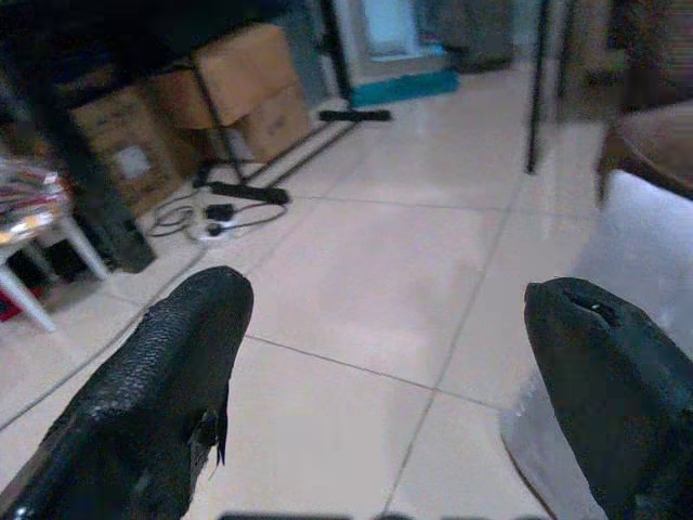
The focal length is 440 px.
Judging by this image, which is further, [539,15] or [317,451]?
[539,15]

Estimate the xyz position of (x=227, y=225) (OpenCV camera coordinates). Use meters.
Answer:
(-0.354, -0.094, 1.237)

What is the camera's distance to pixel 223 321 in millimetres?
82

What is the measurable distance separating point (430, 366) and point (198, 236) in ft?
2.689

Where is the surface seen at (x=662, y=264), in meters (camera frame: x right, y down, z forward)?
(0.282, 0.005, 0.406)

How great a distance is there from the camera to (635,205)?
453 millimetres

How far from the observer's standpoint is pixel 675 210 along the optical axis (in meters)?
0.424

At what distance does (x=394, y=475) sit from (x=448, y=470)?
0.257 feet

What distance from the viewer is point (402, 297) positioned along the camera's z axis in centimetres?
92.2

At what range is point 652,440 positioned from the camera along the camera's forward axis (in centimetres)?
6.5

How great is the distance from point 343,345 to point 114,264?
792 millimetres

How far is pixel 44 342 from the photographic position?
107.0 centimetres

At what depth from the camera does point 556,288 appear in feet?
0.293

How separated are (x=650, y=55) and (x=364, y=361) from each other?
62.1 centimetres

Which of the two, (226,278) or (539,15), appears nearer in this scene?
(226,278)

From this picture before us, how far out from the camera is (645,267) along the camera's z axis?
41.7 centimetres

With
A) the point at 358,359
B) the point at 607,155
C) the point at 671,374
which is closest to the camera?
the point at 671,374

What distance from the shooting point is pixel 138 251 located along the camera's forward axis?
121.6 centimetres

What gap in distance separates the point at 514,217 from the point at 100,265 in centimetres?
109.4

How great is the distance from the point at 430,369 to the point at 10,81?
104.6 centimetres

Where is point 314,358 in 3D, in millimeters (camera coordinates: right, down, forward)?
(-77, 189, 851)

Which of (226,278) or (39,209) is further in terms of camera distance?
(39,209)

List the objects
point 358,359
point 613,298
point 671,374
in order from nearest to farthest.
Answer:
1. point 671,374
2. point 613,298
3. point 358,359
